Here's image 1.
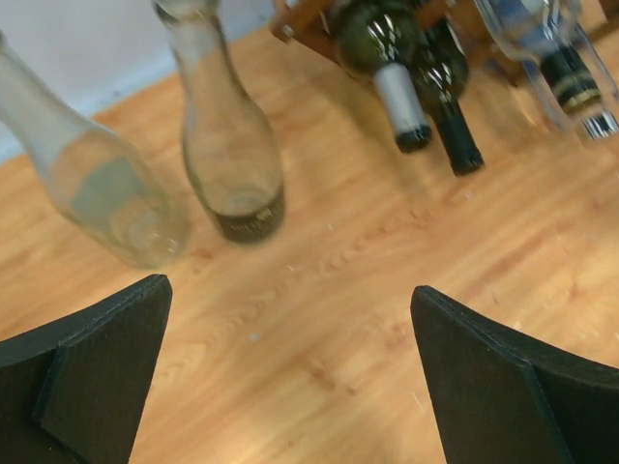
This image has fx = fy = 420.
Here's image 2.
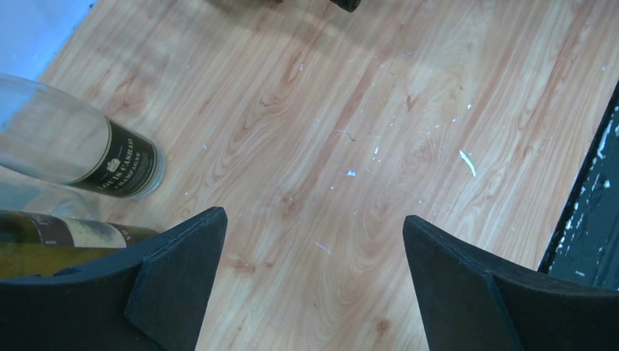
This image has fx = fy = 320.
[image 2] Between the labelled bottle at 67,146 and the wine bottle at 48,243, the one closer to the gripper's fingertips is the wine bottle.
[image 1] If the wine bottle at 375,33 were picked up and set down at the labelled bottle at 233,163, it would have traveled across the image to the left.
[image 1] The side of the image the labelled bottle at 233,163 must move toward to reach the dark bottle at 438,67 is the right.
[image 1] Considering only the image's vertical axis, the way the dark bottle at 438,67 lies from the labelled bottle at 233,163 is up.
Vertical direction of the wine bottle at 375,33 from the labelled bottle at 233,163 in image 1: up
